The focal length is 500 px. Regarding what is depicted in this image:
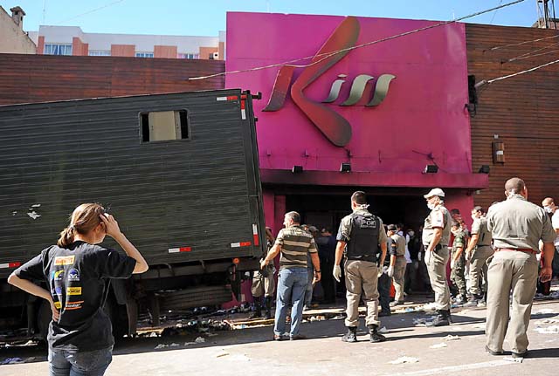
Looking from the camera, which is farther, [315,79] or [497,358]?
[315,79]

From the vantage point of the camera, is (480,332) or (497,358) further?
(480,332)

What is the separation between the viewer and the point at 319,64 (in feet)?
47.1

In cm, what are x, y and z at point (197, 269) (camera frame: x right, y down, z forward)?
(-134, 133, 827)

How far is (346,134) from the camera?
14195mm

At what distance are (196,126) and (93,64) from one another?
25.7 feet

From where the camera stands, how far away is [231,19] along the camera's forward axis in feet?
47.4

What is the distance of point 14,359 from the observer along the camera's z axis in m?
7.43

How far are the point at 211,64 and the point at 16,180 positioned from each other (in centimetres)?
797

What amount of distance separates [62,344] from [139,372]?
3133mm

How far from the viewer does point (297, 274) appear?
24.8 feet

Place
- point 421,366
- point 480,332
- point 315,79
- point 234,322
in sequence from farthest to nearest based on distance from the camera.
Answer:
point 315,79
point 234,322
point 480,332
point 421,366

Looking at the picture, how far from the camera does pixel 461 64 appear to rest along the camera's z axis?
15.2 m

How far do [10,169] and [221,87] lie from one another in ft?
24.9

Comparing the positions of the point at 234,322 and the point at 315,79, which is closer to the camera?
the point at 234,322

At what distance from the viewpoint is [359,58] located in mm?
14719

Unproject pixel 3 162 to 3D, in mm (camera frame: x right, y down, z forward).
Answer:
(-4334, -397, 7902)

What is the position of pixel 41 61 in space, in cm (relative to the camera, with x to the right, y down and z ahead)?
(-681, -362, 1441)

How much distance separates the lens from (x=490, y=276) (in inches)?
220

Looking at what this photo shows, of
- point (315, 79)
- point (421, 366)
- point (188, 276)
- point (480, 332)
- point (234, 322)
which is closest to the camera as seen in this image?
point (421, 366)

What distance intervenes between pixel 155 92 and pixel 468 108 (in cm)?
926

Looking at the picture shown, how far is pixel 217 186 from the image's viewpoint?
26.6ft

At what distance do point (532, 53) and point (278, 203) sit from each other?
9416 mm
